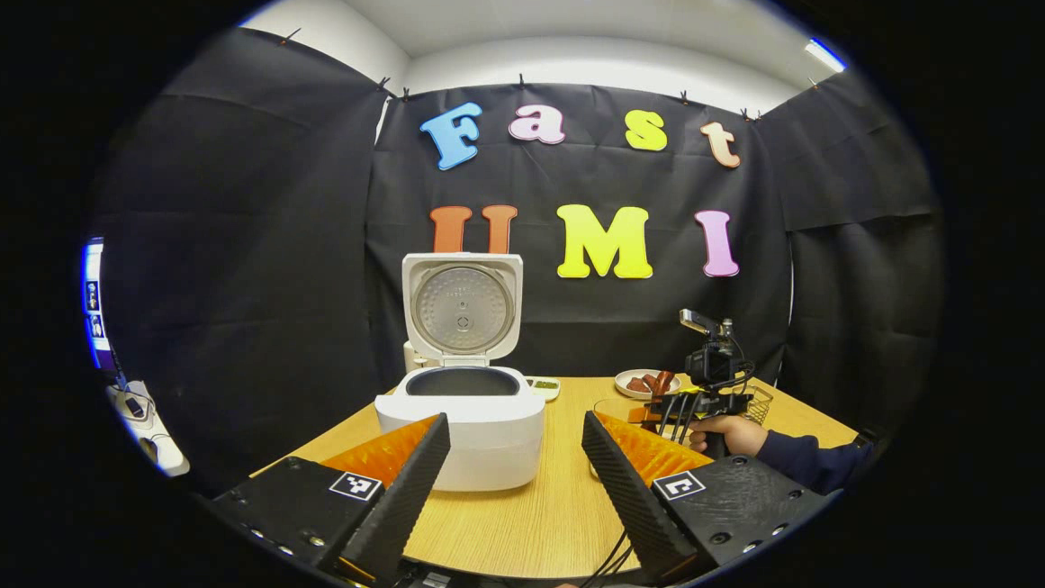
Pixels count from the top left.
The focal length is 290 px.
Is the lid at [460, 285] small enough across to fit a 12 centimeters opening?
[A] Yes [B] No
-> B
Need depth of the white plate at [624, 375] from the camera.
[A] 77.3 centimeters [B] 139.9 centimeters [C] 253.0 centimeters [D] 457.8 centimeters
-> A
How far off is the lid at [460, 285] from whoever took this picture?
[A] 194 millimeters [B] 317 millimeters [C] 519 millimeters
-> C
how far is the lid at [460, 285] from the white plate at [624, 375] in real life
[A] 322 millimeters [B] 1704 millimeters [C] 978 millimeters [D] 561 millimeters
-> D
